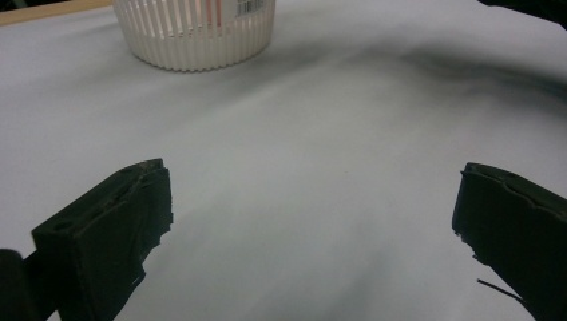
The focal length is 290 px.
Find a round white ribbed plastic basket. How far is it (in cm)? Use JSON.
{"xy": [186, 35], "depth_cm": 23.5}
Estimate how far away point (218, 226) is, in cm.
16.2
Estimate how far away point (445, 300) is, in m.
0.15
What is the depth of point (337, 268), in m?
0.15
